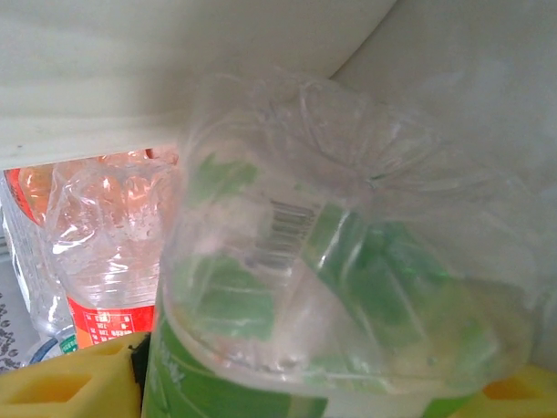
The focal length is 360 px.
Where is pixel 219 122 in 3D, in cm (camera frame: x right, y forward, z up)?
(-1.3, 7.8, 1.9)

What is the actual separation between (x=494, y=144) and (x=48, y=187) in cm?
16.4

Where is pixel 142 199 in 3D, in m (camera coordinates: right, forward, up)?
(-0.046, 0.120, 0.003)

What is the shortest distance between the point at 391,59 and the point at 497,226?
4.6 cm

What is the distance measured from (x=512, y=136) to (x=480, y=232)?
0.80 inches

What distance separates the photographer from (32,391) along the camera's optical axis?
0.064 m

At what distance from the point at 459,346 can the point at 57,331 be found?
228 mm

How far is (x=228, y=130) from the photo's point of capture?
7.7 centimetres

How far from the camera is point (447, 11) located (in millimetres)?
77

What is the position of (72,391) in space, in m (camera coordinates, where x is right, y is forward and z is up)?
(-0.042, 0.071, -0.037)

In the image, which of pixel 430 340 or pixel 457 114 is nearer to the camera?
pixel 430 340

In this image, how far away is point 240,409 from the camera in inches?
2.07

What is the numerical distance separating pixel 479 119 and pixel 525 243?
27mm

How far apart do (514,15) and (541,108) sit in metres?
0.019

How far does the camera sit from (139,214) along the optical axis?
0.393 feet

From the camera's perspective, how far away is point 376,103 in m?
0.090

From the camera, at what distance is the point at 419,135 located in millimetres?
84

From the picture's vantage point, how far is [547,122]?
0.068 metres

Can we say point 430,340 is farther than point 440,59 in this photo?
No

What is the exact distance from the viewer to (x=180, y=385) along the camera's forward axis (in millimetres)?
58
